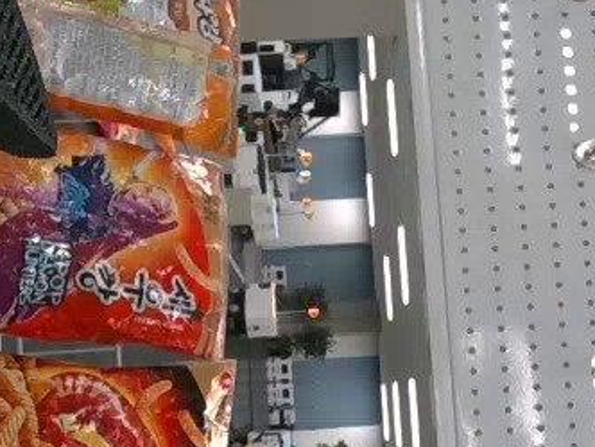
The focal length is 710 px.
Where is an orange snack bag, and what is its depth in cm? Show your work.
Position in the image: (97, 243)
Edge pixels: (72, 340), (89, 134)
Size in pixels = √((89 − 72)² + (340 − 134)²) = 207 px
Actual size ≈ 14.7 cm
Depth = focal length × actual size ÷ size in pixels = 710 × 14.7 ÷ 207 = 50.4 cm
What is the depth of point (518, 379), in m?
0.563
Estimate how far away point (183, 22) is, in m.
0.510
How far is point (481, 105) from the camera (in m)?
0.578
